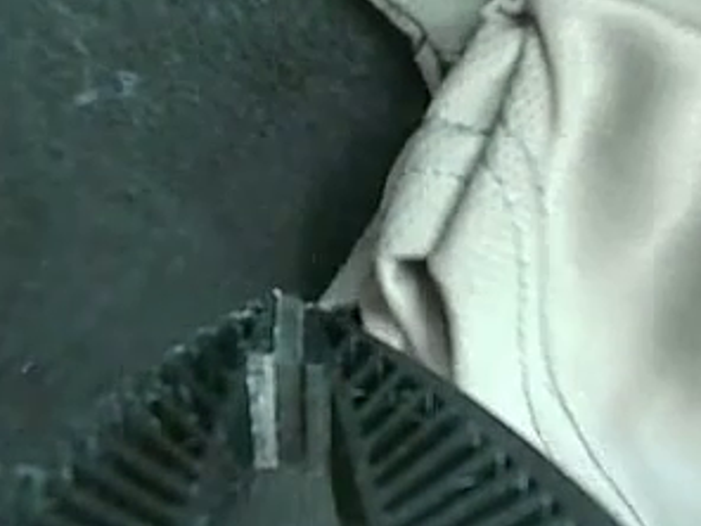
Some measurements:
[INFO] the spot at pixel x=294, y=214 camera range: 6 in
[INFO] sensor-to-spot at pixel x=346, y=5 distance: 6 in
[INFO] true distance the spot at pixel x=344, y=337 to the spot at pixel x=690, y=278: 2 in
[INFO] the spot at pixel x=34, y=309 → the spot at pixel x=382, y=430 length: 3 in
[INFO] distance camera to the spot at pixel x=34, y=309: 6 in
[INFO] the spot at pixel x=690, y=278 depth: 6 in
